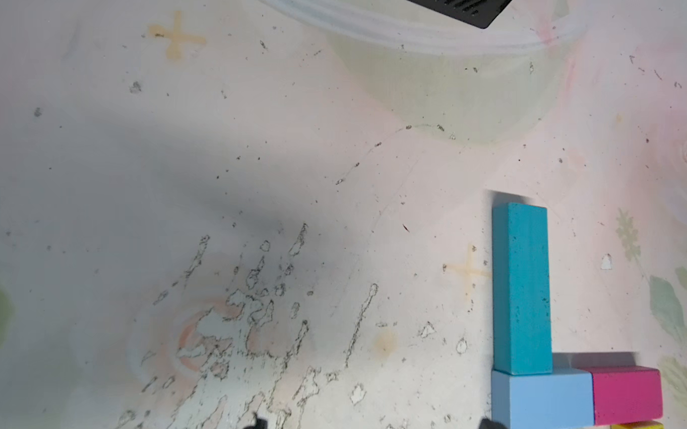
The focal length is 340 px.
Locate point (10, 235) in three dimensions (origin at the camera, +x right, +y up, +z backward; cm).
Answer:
(-12.8, -0.8, -14.4)

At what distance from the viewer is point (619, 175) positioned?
226 mm

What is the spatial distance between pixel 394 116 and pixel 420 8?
6.9 centimetres

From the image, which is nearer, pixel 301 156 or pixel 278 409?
pixel 278 409

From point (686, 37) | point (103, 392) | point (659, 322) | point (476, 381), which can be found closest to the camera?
point (103, 392)

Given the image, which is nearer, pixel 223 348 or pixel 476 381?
pixel 223 348

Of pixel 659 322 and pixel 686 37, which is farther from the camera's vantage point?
pixel 686 37

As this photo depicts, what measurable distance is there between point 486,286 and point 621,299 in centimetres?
10.9

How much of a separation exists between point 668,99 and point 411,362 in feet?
0.939

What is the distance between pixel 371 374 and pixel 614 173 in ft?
0.703

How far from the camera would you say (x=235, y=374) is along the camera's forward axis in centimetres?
15.3

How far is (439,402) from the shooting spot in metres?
0.171

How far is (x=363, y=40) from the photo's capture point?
0.634ft

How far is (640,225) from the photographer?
0.224 m

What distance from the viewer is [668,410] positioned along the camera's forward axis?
207mm

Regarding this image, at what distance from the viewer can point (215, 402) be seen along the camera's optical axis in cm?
15.0

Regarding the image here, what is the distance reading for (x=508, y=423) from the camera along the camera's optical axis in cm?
16.4

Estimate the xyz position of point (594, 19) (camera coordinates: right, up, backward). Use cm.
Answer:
(18.9, 13.6, -24.3)

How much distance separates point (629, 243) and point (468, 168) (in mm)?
136

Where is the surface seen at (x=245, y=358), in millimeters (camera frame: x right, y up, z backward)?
(-43, -61, -155)

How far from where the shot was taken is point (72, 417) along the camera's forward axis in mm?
139

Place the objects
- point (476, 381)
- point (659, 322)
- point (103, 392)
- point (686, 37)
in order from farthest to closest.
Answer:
point (686, 37) → point (659, 322) → point (476, 381) → point (103, 392)

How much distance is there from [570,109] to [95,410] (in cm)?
30.3
